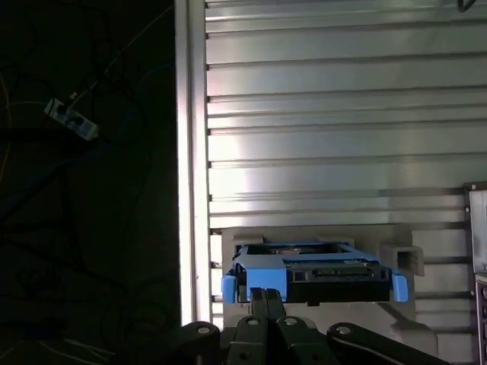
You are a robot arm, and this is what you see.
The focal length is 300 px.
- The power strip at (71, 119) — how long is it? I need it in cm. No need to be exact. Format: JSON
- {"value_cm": 25}
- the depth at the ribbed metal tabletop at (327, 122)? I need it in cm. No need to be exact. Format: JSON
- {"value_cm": 36}
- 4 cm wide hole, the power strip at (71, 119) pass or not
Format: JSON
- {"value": false}
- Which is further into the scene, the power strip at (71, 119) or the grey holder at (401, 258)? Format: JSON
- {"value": "power strip"}
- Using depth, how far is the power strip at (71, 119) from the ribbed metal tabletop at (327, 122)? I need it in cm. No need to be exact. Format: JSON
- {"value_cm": 119}
